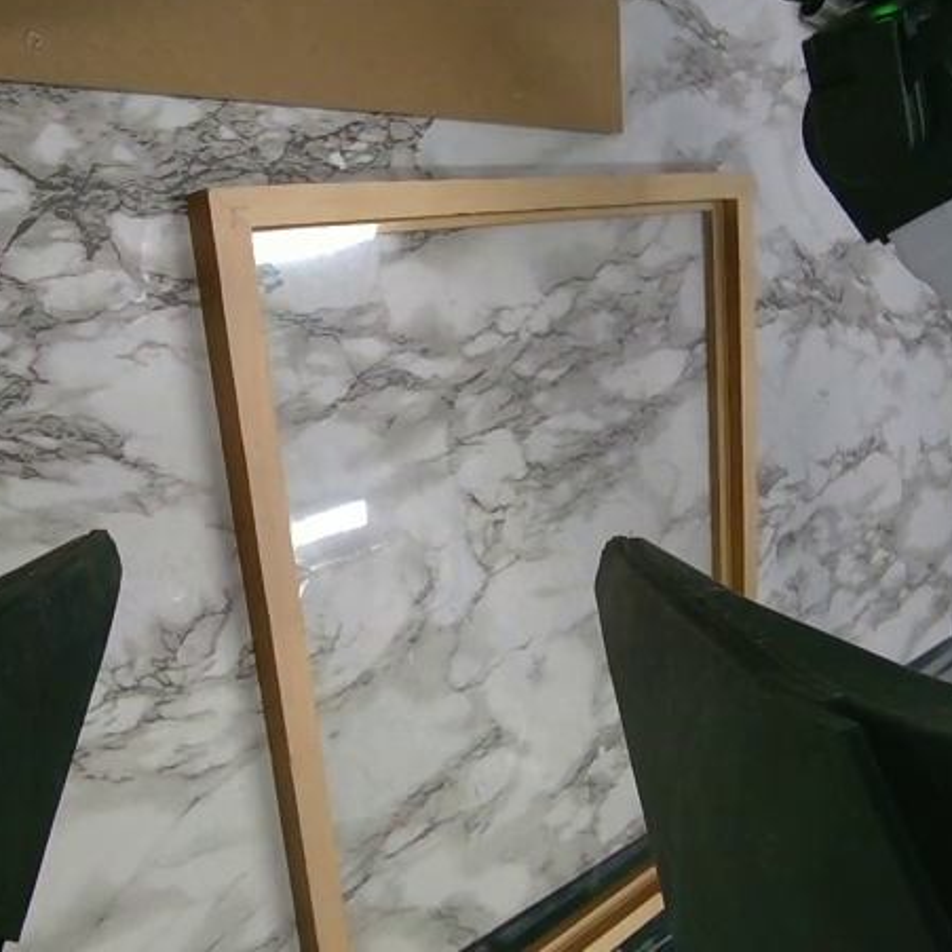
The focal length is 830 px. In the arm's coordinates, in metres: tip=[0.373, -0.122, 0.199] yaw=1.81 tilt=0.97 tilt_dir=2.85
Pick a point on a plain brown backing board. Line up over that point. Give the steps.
Plain brown backing board: pixel (444, 28)
Going straight down, the gripper lands at: (82, 475)
Offset right in the picture: about 0.156 m
Offset up in the picture: about 0.186 m
Picture right, in the arm's axes = (cos(yaw), sin(yaw)) = (cos(1.81), sin(1.81)) = (-0.237, 0.972)
Picture up, in the arm's axes = (-sin(yaw), cos(yaw)) = (-0.972, -0.237)
Move = offset right * picture right + offset up * picture up = 0.156 * (-0.237, 0.972) + 0.186 * (-0.972, -0.237) = (-0.218, 0.108) m
Target = tip + move = (0.373, -0.122) + (-0.218, 0.108) = (0.155, -0.014) m
Distance to move = sqrt((-0.218)^2 + 0.108^2) = 0.243 m
Lined up already (within 0.02 m)? 0.243 >= 0.02, so no
